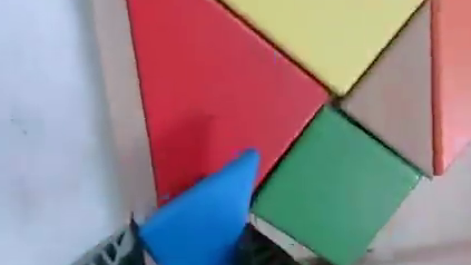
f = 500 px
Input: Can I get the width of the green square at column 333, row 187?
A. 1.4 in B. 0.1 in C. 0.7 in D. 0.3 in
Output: A
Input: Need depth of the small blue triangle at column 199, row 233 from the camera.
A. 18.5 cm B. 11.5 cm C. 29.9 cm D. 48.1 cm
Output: B
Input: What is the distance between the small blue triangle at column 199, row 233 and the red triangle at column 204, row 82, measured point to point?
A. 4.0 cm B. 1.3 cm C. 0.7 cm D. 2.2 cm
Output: A
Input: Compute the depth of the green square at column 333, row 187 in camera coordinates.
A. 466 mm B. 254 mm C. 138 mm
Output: C
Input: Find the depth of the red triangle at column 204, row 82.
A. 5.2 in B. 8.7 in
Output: A
